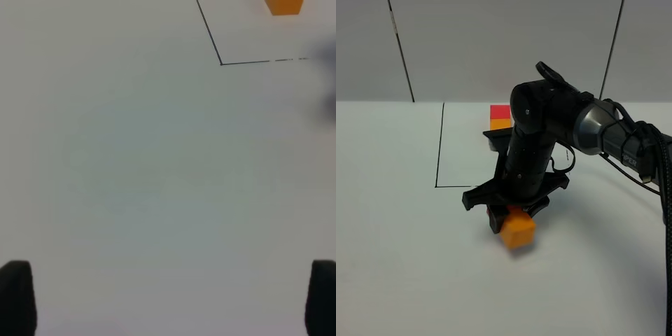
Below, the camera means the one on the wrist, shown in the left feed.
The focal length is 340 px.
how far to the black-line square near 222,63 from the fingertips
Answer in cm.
35.9 cm
